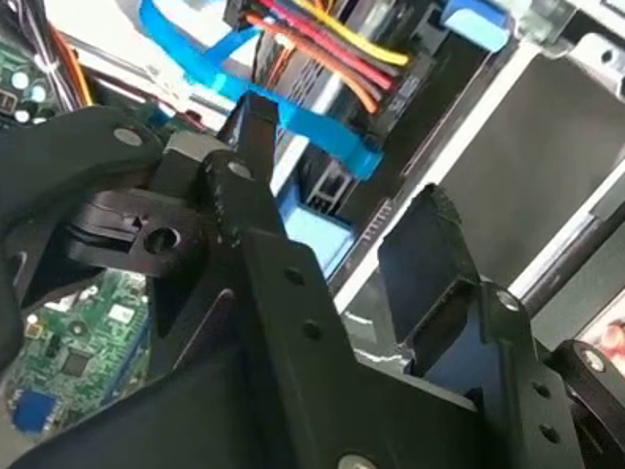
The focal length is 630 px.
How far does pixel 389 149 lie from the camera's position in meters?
0.182

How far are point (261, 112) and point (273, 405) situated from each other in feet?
0.263

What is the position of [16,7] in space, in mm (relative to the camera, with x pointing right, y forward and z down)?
(-109, 223, -84)

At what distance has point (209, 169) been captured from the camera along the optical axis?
0.365 feet

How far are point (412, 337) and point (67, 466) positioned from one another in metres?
0.080

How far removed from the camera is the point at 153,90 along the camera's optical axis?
270mm

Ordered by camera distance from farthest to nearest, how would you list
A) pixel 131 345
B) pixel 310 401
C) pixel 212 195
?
pixel 131 345 > pixel 212 195 > pixel 310 401

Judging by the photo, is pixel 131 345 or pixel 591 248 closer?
pixel 591 248

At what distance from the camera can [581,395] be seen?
0.114m

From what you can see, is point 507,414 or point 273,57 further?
point 273,57

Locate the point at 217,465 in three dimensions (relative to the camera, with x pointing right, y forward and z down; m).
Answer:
(-0.010, 0.068, 0.025)

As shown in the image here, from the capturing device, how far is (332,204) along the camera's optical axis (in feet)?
0.628

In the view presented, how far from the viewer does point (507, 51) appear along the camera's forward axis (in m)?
0.167

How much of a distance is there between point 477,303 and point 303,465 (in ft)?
0.210

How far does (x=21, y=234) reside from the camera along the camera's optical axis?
0.270 ft

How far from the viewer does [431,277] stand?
0.430ft

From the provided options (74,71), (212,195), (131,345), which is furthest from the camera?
(131,345)

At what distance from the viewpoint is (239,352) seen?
8.3 centimetres

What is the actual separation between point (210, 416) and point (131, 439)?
10 millimetres

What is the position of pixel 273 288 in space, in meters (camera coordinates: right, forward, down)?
(-0.005, 0.086, 0.007)

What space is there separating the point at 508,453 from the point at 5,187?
2.97 inches

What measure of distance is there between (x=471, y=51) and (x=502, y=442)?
0.114 meters
